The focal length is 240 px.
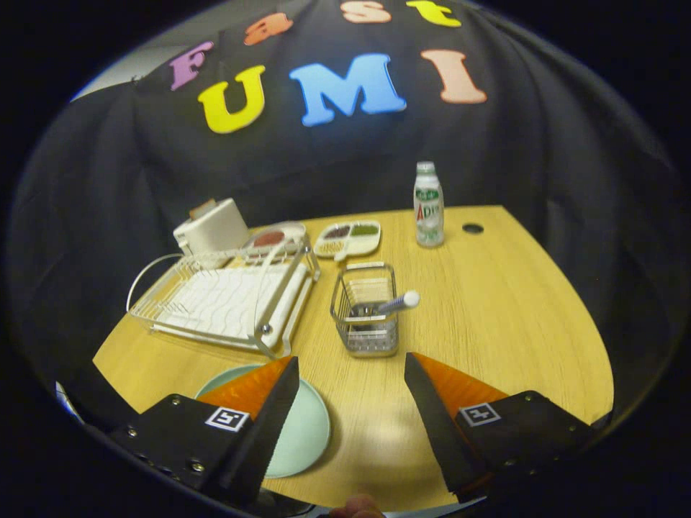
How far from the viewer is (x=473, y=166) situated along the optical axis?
2.073 feet

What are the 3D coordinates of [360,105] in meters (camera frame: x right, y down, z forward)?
(0.042, -0.543, 0.576)

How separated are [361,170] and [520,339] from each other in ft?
2.248

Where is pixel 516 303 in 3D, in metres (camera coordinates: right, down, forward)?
(0.267, 0.077, 0.292)

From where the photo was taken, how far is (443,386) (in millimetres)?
92

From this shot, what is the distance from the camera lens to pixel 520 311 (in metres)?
0.276

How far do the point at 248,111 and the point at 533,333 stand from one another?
984 mm

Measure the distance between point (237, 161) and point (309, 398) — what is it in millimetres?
846

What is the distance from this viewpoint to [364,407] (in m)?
0.209

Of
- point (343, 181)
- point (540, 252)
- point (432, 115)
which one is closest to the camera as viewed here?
point (540, 252)

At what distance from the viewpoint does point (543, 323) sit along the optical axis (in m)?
0.242

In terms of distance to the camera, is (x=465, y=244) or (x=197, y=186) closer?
(x=465, y=244)

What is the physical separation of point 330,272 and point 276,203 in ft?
1.616

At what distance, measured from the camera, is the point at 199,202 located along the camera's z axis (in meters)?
0.827

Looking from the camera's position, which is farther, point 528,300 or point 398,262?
point 398,262

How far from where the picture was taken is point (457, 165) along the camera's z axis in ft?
2.112

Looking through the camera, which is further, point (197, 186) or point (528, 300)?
point (197, 186)

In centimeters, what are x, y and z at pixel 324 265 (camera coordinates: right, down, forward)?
(-4.4, 1.6, 49.2)

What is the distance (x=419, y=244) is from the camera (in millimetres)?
493

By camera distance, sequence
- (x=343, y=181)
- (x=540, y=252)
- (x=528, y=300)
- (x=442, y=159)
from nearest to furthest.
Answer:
(x=528, y=300), (x=540, y=252), (x=442, y=159), (x=343, y=181)

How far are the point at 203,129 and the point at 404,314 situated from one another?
3.133 ft

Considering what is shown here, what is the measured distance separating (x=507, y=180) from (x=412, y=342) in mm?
727

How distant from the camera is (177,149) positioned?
0.671 m
